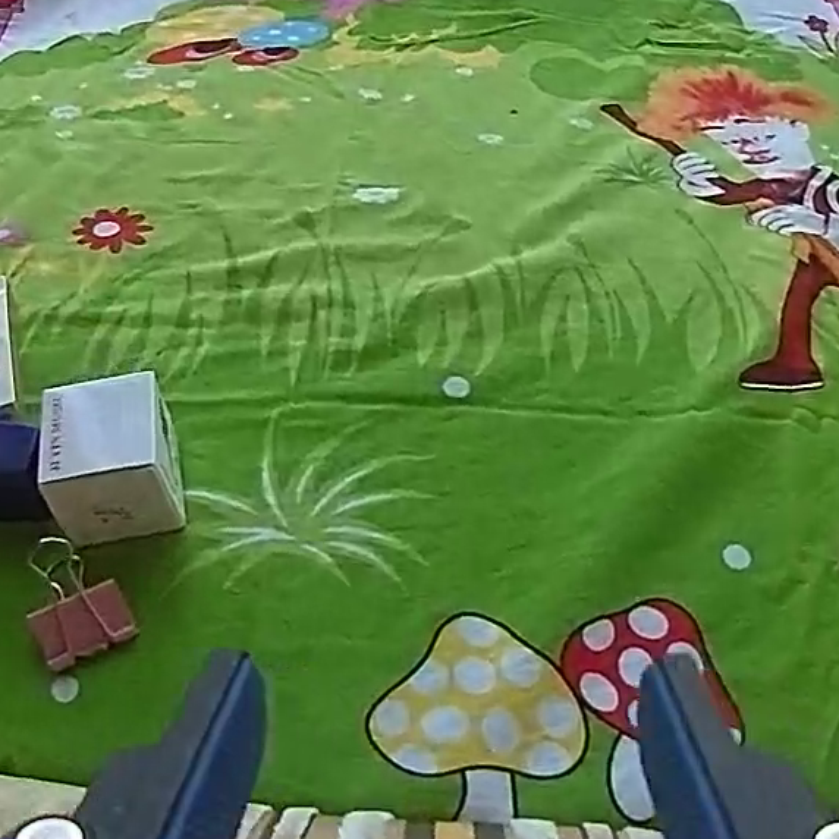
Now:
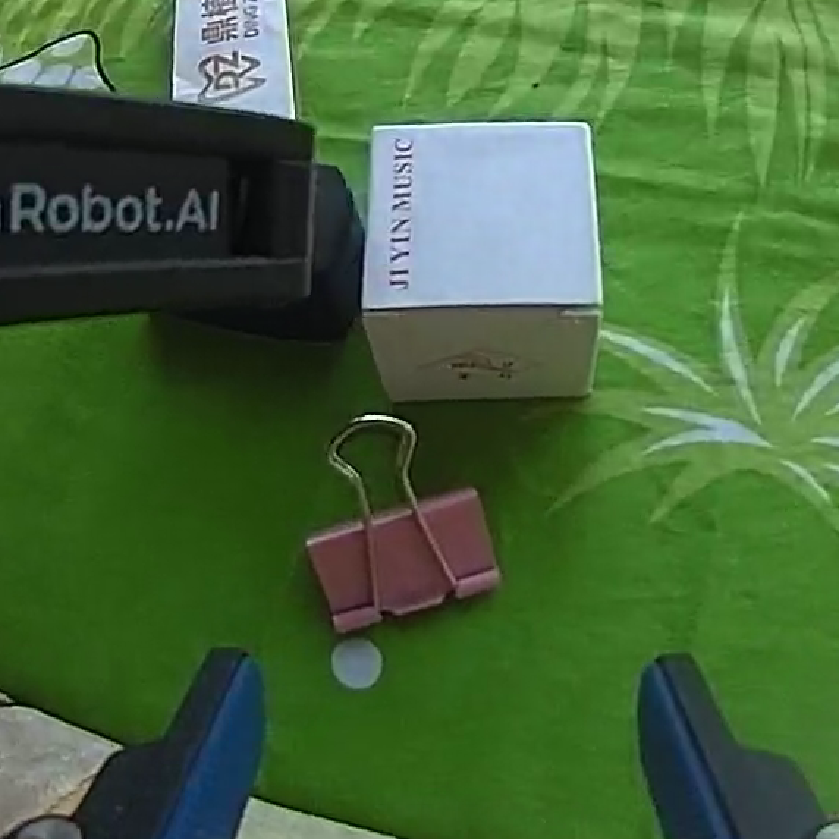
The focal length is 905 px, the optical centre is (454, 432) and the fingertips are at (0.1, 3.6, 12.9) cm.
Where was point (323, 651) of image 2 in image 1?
[46, 684]
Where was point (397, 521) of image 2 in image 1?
[73, 601]
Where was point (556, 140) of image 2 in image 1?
[143, 377]
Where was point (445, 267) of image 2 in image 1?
[78, 456]
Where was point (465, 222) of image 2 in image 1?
[88, 429]
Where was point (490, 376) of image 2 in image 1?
[119, 518]
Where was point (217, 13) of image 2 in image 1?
out of view
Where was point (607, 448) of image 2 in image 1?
[197, 553]
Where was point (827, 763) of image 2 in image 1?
[346, 712]
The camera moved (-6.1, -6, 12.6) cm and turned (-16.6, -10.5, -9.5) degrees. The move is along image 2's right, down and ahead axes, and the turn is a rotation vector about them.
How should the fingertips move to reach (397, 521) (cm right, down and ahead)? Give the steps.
Same point in image 1: (73, 601)
Lens distortion: large, but it mostly cancels out here
With the camera's turn undone = (73, 601) rotated by (16.6, 10.5, 9.5) degrees = (257, 287)
Disparity in y = 287 - 521 = -234 px
Pixels from centre = 287 - 432 = -145 px
Depth = (focal length · move down - pixels from centre · move ahead) / disparity = (905 · (-6) - (-145) · 12.6) / (-234) = (-5430 - (-1827)) / (-234) = -3603 / (-234) = 15.4 cm
Right of the camera = (x - centre x) · depth / focal length = (397 - 454) · 15.4 / 905 = -1.0 cm
Down from the camera = (y - centre y) · depth / focal length = (521 - 432) · 15.4 / 905 = 1.5 cm
From the fingertips = (right, down, depth) - fingertips = (-1.0, 1.5, 15.4) - (0.1, 3.6, 12.9) = (-1.1, -2.1, 2.5) cm
If I closed now, would that point be between the fingertips? no
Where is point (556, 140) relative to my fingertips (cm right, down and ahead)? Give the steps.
Same point in image 1: (143, 377)
Lens distortion: too large to triangulate
Depth by eye ≈ 15.9 cm
Right of the camera ≈ 1.9 cm
Down from the camera ≈ -5.4 cm
From the fingertips = (right, down, depth) - fingertips = (1.9, -5.4, 15.9) - (0.1, 3.6, 12.9) = (1.8, -9.0, 3.0) cm
If I closed now, would that point be between the fingertips? no
